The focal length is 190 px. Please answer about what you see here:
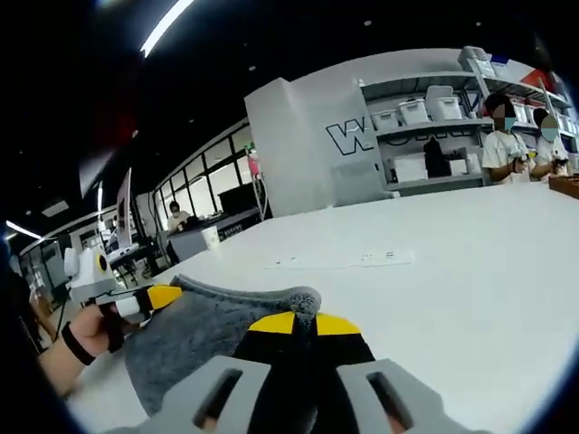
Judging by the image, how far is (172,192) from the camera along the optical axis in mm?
4844

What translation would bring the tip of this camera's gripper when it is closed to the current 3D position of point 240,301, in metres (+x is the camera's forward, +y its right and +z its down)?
(0.035, -0.068, 0.015)

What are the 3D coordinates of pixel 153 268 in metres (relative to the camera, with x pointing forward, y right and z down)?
(0.567, -0.576, 0.167)

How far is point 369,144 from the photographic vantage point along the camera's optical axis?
87.73 inches

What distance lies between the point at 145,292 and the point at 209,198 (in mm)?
4671

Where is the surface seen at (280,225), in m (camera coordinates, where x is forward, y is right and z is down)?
(0.842, -0.093, -0.003)

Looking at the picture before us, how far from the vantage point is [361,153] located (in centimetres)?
231.1

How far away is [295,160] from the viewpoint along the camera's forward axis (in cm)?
246.5

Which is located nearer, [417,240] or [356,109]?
[417,240]

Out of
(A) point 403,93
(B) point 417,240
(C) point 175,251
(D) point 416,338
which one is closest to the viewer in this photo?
(D) point 416,338

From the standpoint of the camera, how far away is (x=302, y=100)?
2.35 meters

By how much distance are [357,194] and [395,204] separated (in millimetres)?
1059

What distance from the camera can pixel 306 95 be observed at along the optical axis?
2302 mm

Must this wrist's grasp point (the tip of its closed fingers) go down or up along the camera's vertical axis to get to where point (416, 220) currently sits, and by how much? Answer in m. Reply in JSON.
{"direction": "up", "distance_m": 0.072}

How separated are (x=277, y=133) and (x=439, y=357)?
2756mm

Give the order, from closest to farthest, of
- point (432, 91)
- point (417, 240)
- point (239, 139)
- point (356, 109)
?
point (417, 240) → point (432, 91) → point (356, 109) → point (239, 139)

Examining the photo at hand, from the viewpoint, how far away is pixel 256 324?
0.304ft

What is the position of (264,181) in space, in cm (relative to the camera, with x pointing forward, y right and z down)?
(271.3, -53.4, -66.1)

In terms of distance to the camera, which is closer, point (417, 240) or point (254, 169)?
point (417, 240)

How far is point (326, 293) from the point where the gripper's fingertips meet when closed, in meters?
0.14

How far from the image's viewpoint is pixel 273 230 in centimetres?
78.7

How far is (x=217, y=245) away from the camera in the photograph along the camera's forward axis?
70.6 cm

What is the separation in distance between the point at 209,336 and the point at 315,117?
9.129 feet

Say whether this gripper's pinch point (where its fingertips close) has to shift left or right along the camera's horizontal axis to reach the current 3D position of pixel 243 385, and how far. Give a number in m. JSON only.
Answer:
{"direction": "left", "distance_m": 0.030}

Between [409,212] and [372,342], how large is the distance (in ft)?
1.58

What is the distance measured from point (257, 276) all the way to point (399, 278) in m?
0.26
